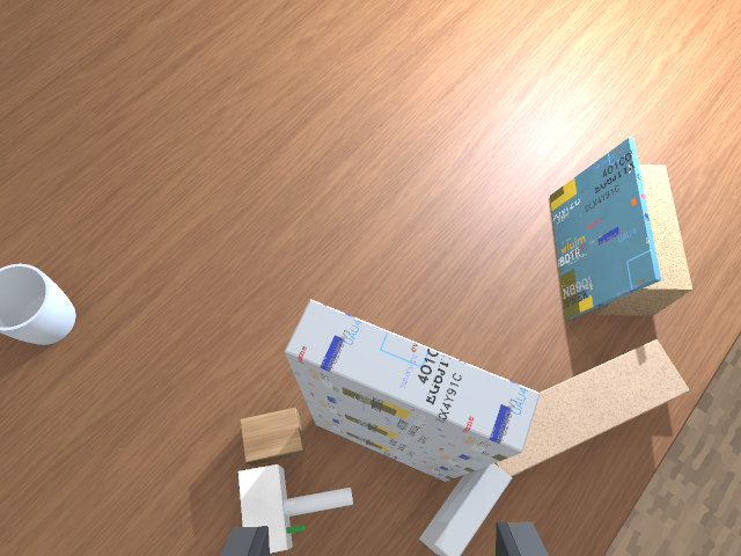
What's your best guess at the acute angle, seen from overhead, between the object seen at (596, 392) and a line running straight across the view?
approximately 23°
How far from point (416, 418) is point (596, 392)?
approximately 21 cm
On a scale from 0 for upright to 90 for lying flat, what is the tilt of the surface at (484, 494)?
approximately 90°
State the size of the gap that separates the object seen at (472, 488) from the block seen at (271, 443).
approximately 11 cm
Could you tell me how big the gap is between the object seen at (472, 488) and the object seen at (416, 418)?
approximately 1 cm
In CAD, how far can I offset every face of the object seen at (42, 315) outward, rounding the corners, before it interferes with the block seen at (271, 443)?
approximately 18 cm
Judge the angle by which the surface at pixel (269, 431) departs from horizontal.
approximately 0°
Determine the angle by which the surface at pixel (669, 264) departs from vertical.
approximately 90°
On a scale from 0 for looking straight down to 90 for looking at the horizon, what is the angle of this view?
approximately 22°
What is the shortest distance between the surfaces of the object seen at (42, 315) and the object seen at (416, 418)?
approximately 23 cm
